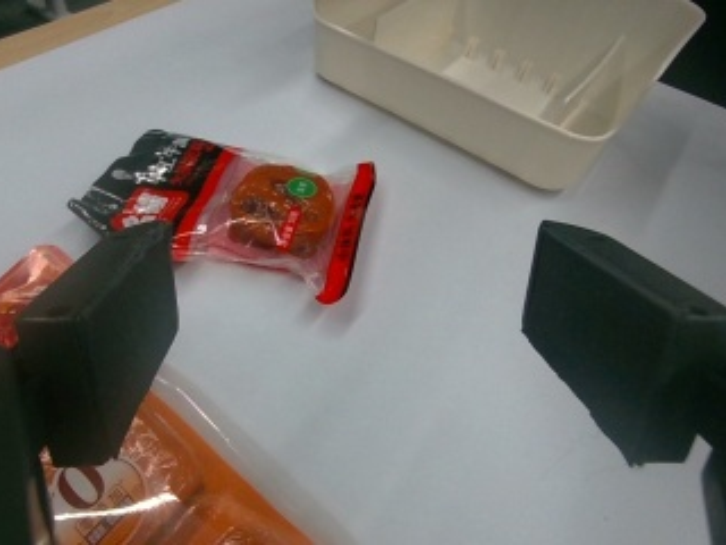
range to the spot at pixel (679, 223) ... 0.349 meters
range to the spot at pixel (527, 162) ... 0.326 meters
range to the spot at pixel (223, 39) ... 0.408 meters
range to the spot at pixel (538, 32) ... 0.396 meters
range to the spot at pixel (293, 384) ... 0.228 meters
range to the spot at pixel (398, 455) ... 0.217 meters
